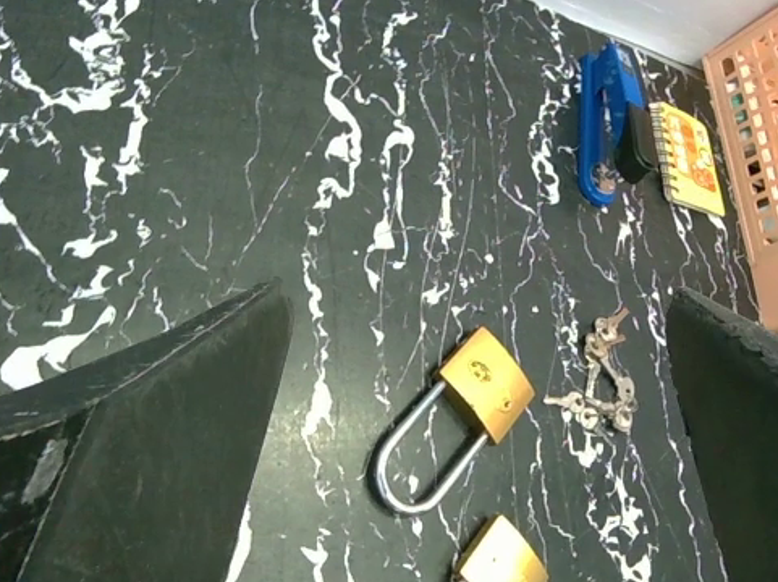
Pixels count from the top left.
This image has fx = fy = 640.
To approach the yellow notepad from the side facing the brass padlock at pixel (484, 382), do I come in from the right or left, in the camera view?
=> Left.
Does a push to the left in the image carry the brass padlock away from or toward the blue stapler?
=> Away from.
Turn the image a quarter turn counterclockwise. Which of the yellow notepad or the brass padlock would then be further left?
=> The yellow notepad.
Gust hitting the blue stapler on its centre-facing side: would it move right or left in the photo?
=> Right.
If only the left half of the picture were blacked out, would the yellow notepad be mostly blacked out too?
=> No.
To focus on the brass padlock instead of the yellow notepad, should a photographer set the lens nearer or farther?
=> Nearer.
